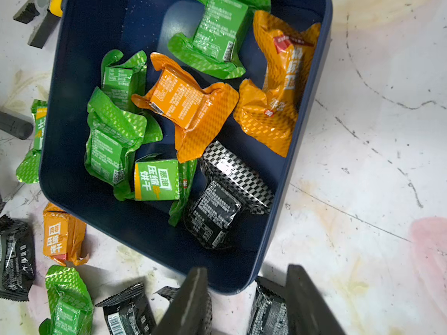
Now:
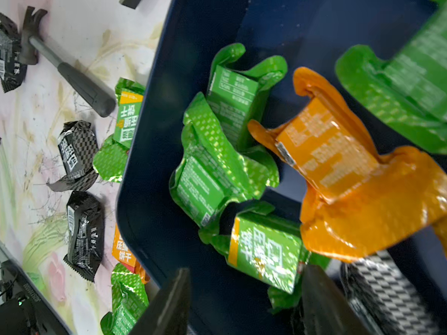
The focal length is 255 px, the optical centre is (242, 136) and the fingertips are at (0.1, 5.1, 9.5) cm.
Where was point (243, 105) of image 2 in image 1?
[125, 86]
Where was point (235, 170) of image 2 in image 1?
[126, 128]
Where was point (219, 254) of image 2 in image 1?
[130, 200]
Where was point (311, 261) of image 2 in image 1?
[187, 175]
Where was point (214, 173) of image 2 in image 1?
[114, 136]
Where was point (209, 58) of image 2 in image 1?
[99, 64]
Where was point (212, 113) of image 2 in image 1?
[107, 97]
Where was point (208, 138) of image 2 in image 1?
[106, 114]
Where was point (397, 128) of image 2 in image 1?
[208, 73]
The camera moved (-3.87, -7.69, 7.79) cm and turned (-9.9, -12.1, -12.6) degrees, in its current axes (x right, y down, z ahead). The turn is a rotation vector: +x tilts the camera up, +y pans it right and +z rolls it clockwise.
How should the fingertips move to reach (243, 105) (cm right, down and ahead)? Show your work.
Match in image 1: (125, 86)
Lens distortion: small
Corrected for the turn = (125, 86) rotated by (9.9, 12.1, 12.6) degrees = (198, 25)
Parallax in y = 25 - 105 = -80 px
Pixels from centre = 25 - 136 = -111 px
Depth = (focal length * move down - pixels from centre * move ahead) / parallax = (255 * (-7.69) - (-111) * 7.79) / (-80) = (-1960.95 - (-864.69)) / (-80) = -1096.26 / (-80) = 13.7 cm
Right of the camera = (x - centre x) * depth / focal length = (243 - 242) * 13.7 / 255 = 0.1 cm
Down from the camera = (y - centre y) * depth / focal length = (105 - 136) * 13.7 / 255 = -1.7 cm
Offset = (right, down, depth) - fingertips = (0.1, -1.7, 13.7) - (0.1, 5.1, 9.5) = (0.0, -6.8, 4.2) cm
Between the fingers? no
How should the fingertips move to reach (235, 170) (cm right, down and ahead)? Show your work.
Match in image 1: (126, 128)
Lens distortion: small
Corrected for the turn = (126, 128) rotated by (9.9, 12.1, 12.6) degrees = (193, 67)
Parallax in y = 67 - 170 = -103 px
Pixels from centre = 67 - 136 = -69 px
Depth = (focal length * move down - pixels from centre * move ahead) / parallax = (255 * (-7.69) - (-69) * 7.79) / (-103) = (-1960.95 - (-537.51)) / (-103) = -1423.44 / (-103) = 13.8 cm
Right of the camera = (x - centre x) * depth / focal length = (235 - 242) * 13.8 / 255 = -0.4 cm
Down from the camera = (y - centre y) * depth / focal length = (170 - 136) * 13.8 / 255 = 1.8 cm
Offset = (right, down, depth) - fingertips = (-0.4, 1.8, 13.8) - (0.1, 5.1, 9.5) = (-0.5, -3.3, 4.3) cm
Between the fingers? no
